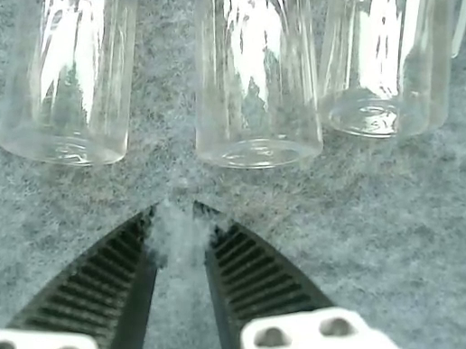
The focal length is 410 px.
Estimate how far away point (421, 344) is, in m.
0.138
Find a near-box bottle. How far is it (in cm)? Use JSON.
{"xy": [384, 35], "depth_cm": 14.3}
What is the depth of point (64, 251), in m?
0.151
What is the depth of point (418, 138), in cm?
15.6
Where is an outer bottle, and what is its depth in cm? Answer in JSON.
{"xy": [68, 54], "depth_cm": 13.4}
